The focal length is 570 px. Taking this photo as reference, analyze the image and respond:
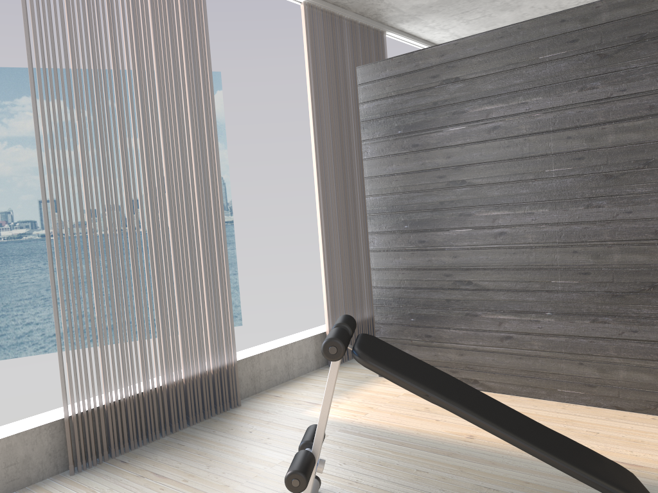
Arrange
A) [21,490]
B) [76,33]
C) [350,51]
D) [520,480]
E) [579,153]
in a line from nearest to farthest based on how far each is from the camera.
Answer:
[520,480] → [21,490] → [76,33] → [579,153] → [350,51]

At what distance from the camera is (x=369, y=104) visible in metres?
3.84

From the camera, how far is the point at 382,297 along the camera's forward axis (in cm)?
391

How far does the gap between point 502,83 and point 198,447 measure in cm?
261

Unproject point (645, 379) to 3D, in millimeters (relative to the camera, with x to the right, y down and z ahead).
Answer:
(1633, 685, 2940)

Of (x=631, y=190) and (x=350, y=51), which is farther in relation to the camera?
(x=350, y=51)

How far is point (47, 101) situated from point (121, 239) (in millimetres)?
750

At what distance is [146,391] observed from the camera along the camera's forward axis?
3067mm

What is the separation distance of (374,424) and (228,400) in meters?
0.96

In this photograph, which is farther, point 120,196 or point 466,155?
point 466,155

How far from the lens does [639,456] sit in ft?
8.18

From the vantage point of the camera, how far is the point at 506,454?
103 inches

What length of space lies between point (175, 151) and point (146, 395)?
1.38 metres

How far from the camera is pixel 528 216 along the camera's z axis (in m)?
3.24

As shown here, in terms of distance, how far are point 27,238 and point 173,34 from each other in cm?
2965

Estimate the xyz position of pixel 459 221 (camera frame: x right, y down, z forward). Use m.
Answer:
(0.80, -0.15, 3.51)

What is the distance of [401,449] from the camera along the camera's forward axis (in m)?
2.75

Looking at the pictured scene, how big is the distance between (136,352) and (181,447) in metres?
0.55

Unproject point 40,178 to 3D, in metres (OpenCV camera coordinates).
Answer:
(-1.35, -0.32, 2.66)

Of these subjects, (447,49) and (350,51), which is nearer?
(447,49)

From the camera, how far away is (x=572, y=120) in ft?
10.00

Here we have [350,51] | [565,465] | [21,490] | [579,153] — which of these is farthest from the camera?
[350,51]

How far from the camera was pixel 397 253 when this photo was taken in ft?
12.5
